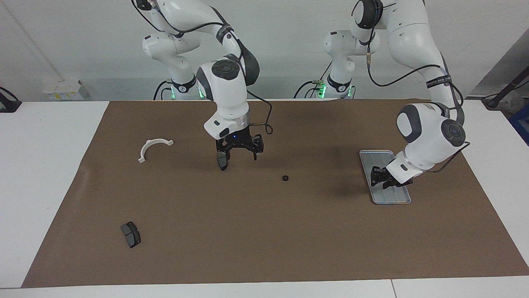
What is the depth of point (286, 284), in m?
0.78
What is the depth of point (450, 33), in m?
1.69
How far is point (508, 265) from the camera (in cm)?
82.6
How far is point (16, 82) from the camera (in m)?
1.84
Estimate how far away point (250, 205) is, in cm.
92.2
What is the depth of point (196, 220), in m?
0.89
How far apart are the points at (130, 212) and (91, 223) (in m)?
0.13
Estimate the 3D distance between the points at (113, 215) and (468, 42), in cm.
234.0
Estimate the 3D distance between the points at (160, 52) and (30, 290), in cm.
93.7
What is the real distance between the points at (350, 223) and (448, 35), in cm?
160.0
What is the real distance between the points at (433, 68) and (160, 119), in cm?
105.4
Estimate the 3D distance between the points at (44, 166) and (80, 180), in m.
0.17
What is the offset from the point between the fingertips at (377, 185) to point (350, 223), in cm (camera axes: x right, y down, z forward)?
-10.7, 12.9, -2.8
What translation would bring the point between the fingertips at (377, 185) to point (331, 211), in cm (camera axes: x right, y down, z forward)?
-16.8, 9.3, -0.3
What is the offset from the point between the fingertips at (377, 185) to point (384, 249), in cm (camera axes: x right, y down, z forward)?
-1.1, 20.0, -7.8
